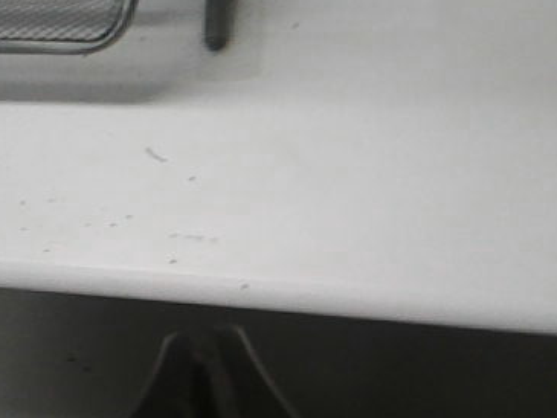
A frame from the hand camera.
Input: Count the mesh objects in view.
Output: One mesh object.
Input: Please report the distance between the lens and the point at (x=293, y=191). Answer in inches. Format: JSON
Output: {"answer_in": 12}
Input: How far does the point at (x=547, y=218) lie from the point of view of this shot? Answer in inches. Format: JSON
Output: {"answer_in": 12}
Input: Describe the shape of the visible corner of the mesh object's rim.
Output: The visible corner of the rim is rounded.
Input: Determine whether the point at (x=136, y=395) or the table located at (x=446, y=174) is closer to the camera. Format: JSON
Output: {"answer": "table located at (x=446, y=174)"}
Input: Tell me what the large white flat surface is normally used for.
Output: It is normally used for placing things on or working at.
Input: How far from the camera would you say the point at (x=135, y=360) is? Answer in inches. Format: JSON
Output: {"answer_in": 44}
